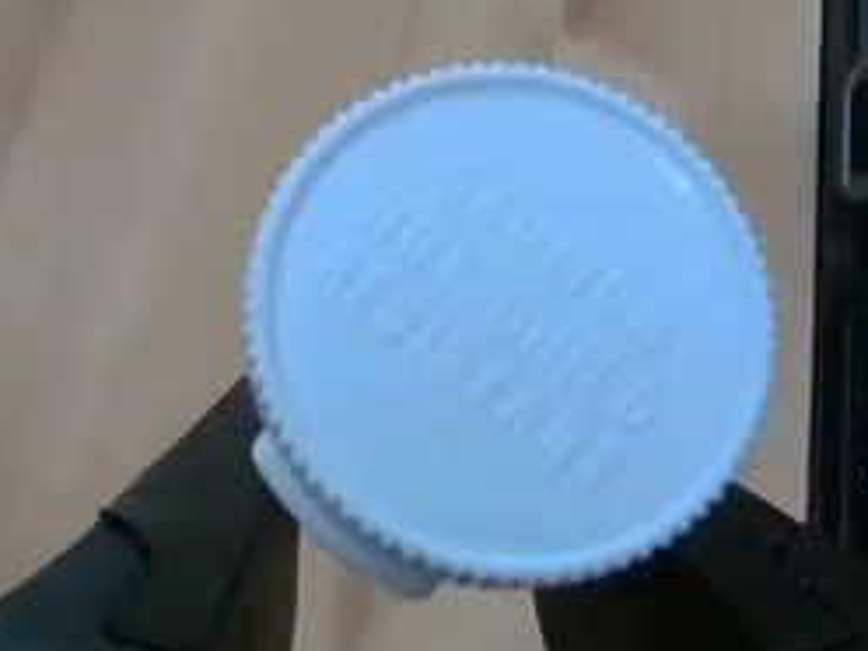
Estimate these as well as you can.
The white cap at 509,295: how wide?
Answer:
3.1 cm
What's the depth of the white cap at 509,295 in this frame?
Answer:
6.7 cm
